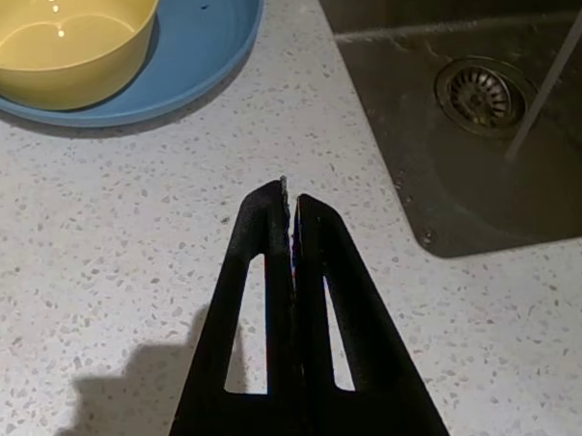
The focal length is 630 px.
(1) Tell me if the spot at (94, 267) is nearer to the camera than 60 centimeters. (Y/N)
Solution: Y
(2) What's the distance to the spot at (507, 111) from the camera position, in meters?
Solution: ~0.681 meters
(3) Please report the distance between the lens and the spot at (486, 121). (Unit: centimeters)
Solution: ~67.1 centimeters
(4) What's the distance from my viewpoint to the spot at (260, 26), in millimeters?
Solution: ~391 millimeters
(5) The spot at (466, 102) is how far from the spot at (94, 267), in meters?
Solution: ~0.496 meters
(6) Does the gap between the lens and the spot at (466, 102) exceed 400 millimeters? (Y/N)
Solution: Y
